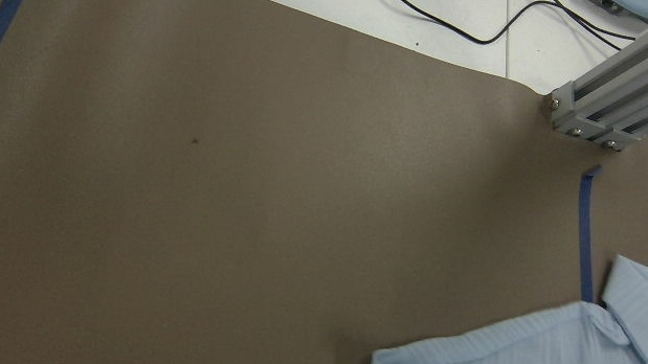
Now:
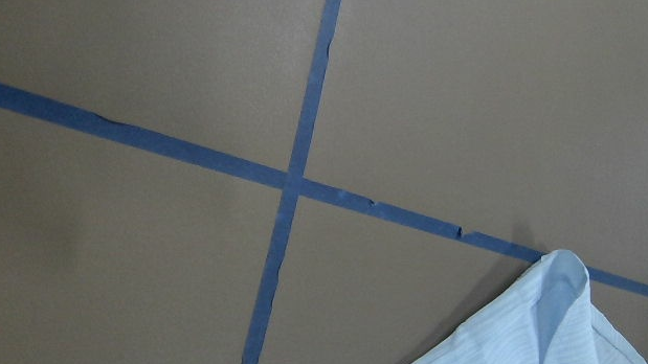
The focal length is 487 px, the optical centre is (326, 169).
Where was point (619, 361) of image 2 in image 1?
out of view
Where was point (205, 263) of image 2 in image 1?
out of view
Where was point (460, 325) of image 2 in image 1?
out of view
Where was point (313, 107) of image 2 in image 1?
out of view
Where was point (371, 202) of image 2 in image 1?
out of view
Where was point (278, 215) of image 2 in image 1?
out of view
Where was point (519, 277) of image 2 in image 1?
out of view
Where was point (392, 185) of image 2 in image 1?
out of view
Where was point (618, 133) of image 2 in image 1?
out of view
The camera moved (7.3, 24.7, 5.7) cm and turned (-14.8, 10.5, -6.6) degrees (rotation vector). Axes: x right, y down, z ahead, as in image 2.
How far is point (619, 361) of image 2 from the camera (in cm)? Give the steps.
Same point in image 1: out of view, so can't triangulate
Estimated depth: about 39.4 cm
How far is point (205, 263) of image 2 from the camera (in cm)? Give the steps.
Same point in image 1: out of view, so can't triangulate
Estimated depth: about 23.5 cm
